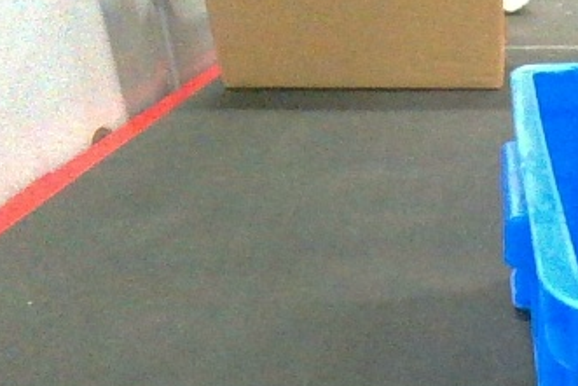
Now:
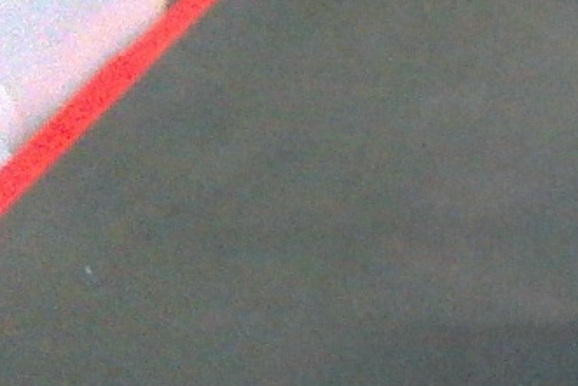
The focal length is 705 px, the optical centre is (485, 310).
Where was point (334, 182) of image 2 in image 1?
[258, 230]
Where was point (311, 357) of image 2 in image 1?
[249, 334]
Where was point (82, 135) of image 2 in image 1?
[18, 222]
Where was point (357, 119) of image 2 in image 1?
[274, 192]
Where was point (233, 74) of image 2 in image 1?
[158, 174]
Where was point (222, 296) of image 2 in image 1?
[162, 306]
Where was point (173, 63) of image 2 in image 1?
[102, 172]
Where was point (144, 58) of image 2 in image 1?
[74, 171]
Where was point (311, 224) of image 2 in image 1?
[240, 256]
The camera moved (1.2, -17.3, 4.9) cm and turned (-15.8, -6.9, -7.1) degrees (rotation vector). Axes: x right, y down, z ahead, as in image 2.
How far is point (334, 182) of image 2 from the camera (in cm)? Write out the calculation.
Match in image 1: (258, 230)
Lens distortion: small
Corrected for the turn = (258, 230) rotated by (15.8, 6.9, 7.1) degrees = (360, 3)
Shift in y = 3 - 182 = -179 px
Pixels from centre = 3 - 310 = -307 px
Depth = (focal length · move down - pixels from centre · move ahead) / shift = (705 · (-17.3) - (-307) · 4.9) / (-179) = (-12196.5 - (-1504.3)) / (-179) = -10692.2 / (-179) = 59.7 cm
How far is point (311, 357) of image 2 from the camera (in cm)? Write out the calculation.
Match in image 1: (249, 334)
Lens distortion: small
Corrected for the turn = (249, 334) rotated by (15.8, 6.9, 7.1) degrees = (345, 114)
Shift in y = 114 - 357 = -243 px
Pixels from centre = 114 - 310 = -196 px
Depth = (focal length · move down - pixels from centre · move ahead) / shift = (705 · (-17.3) - (-196) · 4.9) / (-243) = (-12196.5 - (-960.4)) / (-243) = -11236.1 / (-243) = 46.2 cm
